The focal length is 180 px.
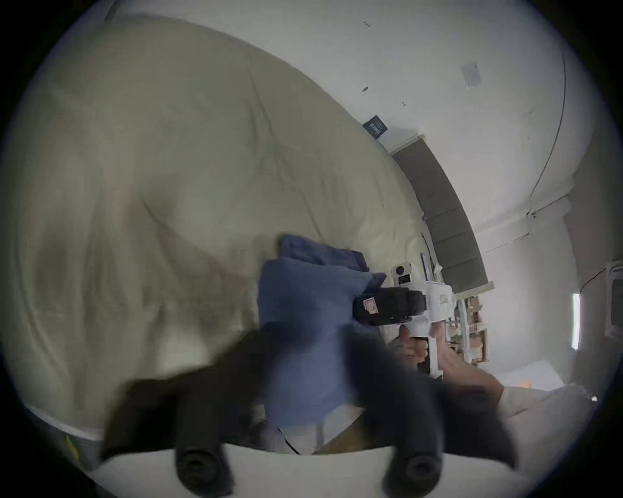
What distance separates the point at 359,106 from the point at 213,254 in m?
1.28

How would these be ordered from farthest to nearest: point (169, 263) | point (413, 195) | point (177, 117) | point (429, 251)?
1. point (413, 195)
2. point (429, 251)
3. point (177, 117)
4. point (169, 263)

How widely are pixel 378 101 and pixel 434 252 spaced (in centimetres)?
102.3

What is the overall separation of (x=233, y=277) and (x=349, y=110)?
4.147 feet

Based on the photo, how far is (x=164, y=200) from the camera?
0.12 m

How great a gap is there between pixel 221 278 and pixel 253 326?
0.05 m

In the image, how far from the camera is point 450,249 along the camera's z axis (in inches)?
35.16

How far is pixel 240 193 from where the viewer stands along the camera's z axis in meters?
0.18

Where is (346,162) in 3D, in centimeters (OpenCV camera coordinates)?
(8.8, -22.4, 43.5)

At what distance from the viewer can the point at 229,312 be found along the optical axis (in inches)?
5.39

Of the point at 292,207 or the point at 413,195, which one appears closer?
the point at 292,207

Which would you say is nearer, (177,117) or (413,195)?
(177,117)

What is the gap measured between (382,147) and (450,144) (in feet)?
2.80

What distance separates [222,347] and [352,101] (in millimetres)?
1309

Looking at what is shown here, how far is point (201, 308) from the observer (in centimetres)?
12.1

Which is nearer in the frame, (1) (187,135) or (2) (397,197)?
(1) (187,135)

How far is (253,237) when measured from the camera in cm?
17.7

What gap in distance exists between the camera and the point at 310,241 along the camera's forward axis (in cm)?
23.1

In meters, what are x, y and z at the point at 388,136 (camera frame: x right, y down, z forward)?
(0.590, -0.878, 1.169)

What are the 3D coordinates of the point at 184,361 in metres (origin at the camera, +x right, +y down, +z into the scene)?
(-0.093, 0.081, 0.097)

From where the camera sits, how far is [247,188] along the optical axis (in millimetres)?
190

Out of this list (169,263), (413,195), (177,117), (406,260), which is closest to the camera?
(169,263)

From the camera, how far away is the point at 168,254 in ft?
0.37
